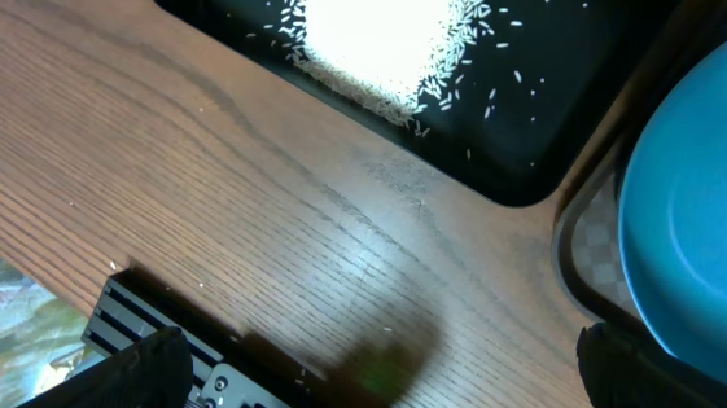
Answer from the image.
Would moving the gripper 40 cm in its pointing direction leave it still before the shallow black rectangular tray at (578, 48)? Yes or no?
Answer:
No
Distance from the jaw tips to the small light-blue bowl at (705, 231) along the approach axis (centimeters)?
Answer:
Approximately 13.7 cm.
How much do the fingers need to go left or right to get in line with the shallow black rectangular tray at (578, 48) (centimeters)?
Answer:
Around 11.4 cm right.
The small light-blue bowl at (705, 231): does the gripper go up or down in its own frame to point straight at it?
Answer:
Go down.
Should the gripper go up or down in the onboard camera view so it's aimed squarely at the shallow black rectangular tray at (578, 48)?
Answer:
Up from the camera's view.
